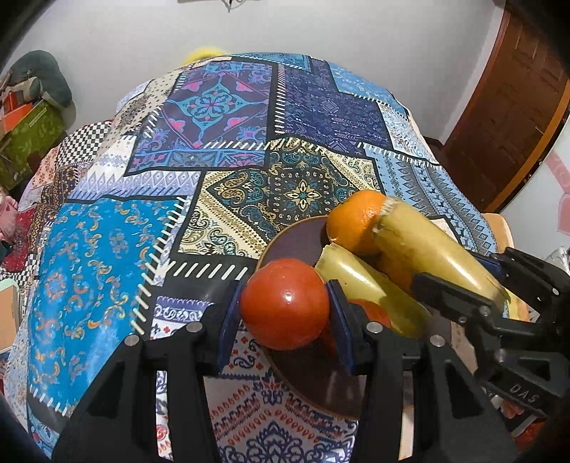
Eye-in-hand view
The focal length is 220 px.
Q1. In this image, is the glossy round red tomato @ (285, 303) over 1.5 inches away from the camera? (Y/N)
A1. Y

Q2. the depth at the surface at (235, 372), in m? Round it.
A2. around 0.13 meters

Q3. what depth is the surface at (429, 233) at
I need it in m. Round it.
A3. around 0.11 meters

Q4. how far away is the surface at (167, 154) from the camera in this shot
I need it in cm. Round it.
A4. around 25 centimeters

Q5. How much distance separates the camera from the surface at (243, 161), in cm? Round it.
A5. around 26 centimeters

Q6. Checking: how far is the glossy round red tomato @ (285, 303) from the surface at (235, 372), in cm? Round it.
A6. around 9 centimeters

